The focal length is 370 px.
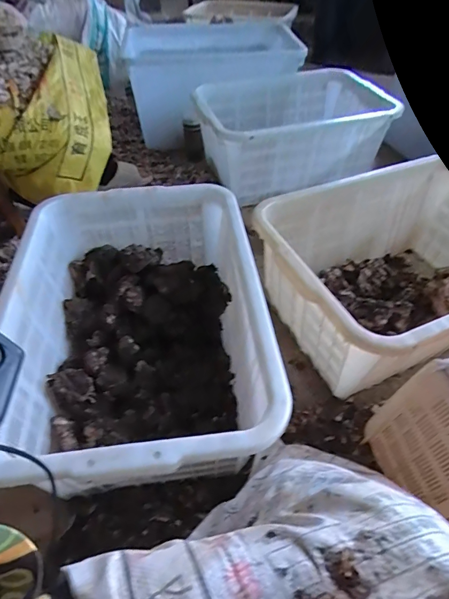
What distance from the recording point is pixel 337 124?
1137 mm

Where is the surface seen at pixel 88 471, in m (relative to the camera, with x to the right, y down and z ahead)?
(-0.164, 0.208, 0.447)

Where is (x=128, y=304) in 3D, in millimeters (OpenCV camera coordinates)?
(-207, 10, 795)

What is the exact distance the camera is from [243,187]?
1182 mm

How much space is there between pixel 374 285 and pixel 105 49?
155.9 cm

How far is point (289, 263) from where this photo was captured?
738 mm

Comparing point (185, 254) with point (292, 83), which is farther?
point (292, 83)

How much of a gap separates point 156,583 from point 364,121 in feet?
4.216

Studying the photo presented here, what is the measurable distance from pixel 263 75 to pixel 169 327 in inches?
43.22

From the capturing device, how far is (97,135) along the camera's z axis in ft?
3.021

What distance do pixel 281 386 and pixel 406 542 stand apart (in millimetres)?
253

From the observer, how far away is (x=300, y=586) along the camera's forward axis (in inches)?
10.56

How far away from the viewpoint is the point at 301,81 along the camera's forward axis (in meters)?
1.415

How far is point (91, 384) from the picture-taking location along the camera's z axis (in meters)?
0.711

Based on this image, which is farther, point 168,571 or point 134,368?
point 134,368

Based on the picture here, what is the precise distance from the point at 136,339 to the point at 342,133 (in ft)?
3.007

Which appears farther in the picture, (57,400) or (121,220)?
(121,220)

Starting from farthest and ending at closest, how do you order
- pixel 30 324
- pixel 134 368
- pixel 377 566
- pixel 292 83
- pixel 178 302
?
pixel 292 83 → pixel 178 302 → pixel 134 368 → pixel 30 324 → pixel 377 566

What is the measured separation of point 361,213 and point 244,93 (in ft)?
2.357

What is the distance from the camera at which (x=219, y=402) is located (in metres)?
0.753

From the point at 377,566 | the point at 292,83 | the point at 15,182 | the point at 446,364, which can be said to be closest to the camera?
the point at 377,566

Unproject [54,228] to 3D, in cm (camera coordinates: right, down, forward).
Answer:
(-37.8, -15.9, 82.4)

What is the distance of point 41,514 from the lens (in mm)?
660
